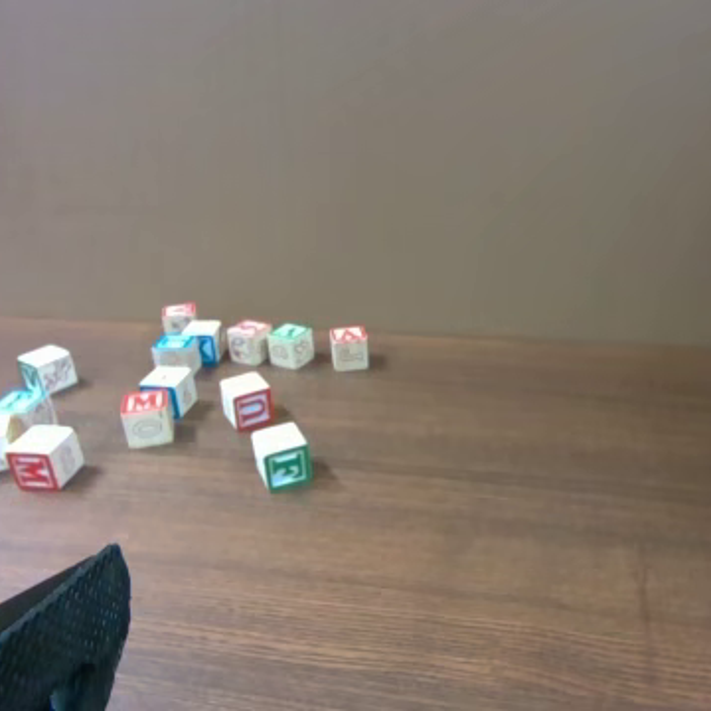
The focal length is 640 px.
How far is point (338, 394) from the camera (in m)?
0.53
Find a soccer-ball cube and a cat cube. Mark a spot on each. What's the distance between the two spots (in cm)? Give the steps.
Soccer-ball cube: at (143, 405), depth ≈ 45.8 cm
Cat cube: at (42, 455), depth ≈ 40.5 cm
Difference across the image ≈ 4.9 cm
Depth difference = 45.8 − 40.5 = 5.3 cm
Distance = √(difference across the image² + depth difference²) = √(4.9² + 5.3²) = 7.2 cm
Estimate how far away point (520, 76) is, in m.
0.53
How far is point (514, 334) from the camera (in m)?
0.64
